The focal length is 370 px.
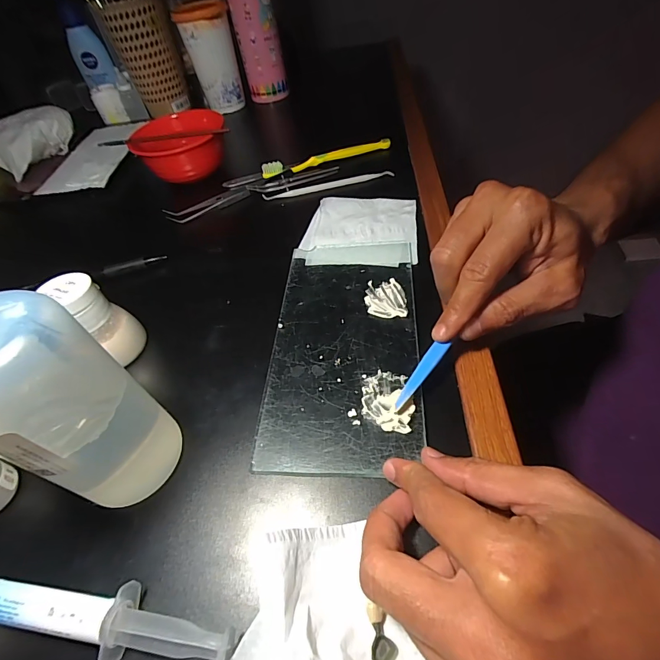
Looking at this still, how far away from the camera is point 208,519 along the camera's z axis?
0.672 feet

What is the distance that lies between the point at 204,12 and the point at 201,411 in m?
0.545

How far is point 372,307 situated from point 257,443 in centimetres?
12.6

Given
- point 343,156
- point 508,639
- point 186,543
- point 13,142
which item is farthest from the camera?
point 13,142

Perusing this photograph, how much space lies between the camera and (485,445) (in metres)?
0.207

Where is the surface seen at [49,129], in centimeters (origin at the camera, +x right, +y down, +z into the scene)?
(-38.2, -27.3, 50.9)

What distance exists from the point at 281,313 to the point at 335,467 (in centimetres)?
12.6

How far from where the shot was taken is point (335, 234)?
347mm

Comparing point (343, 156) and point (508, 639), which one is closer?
point (508, 639)

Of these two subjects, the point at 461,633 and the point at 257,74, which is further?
the point at 257,74

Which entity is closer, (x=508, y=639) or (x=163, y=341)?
(x=508, y=639)

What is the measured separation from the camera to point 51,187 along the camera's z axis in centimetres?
46.8

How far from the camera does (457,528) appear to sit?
0.135 meters

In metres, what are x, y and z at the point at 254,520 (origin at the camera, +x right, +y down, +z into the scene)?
(-0.040, 0.102, 0.199)

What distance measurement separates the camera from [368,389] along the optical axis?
9.32 inches

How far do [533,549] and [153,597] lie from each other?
0.174 meters

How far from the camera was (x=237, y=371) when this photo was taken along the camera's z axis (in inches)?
10.41

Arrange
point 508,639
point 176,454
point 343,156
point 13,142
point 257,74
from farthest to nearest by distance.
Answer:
1. point 257,74
2. point 13,142
3. point 343,156
4. point 176,454
5. point 508,639

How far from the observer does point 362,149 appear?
0.442m

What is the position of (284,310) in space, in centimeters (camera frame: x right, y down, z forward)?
(-3.6, -1.5, 29.2)

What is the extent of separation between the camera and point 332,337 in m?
0.269

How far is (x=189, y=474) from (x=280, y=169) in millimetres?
343

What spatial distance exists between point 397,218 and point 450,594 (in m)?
0.293
